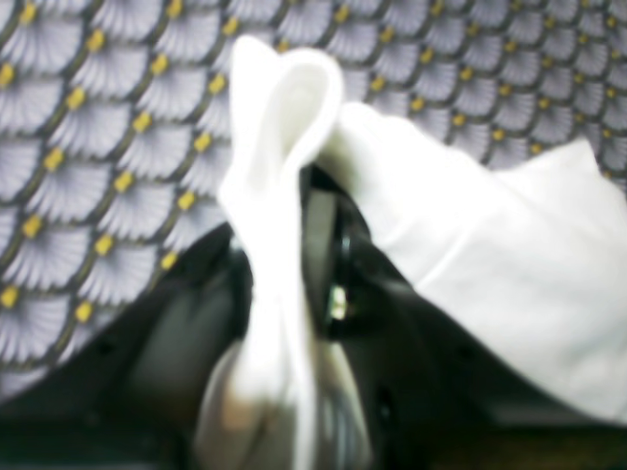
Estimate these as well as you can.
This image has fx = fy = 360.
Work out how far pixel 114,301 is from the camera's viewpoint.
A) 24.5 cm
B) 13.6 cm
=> B)
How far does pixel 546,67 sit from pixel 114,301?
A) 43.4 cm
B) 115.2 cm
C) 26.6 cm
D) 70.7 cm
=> C)
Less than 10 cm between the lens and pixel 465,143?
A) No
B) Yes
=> A)
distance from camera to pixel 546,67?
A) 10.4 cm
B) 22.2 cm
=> B)
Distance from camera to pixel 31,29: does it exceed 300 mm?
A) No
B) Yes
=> A)
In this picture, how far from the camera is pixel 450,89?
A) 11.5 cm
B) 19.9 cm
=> B)
